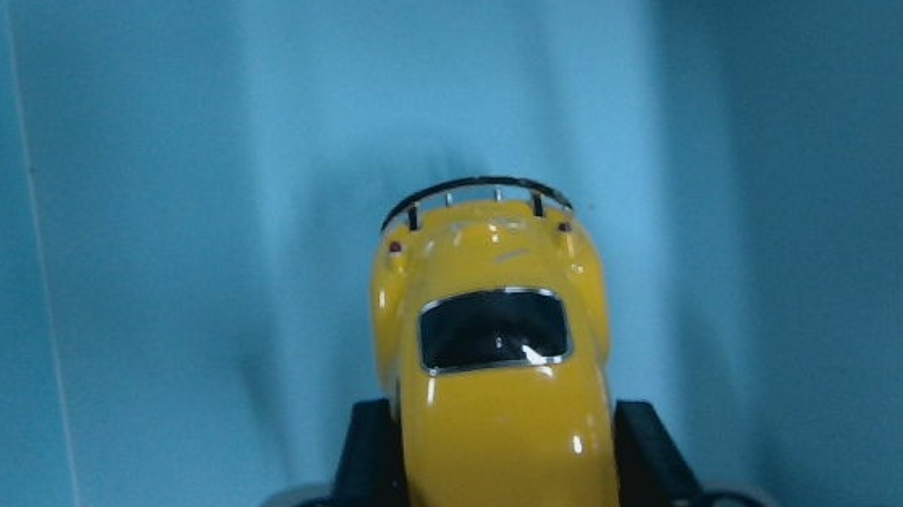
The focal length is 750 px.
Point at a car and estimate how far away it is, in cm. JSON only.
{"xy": [487, 275], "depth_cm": 13.6}
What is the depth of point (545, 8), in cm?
17.4
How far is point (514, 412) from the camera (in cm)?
12.5
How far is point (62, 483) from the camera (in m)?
0.19
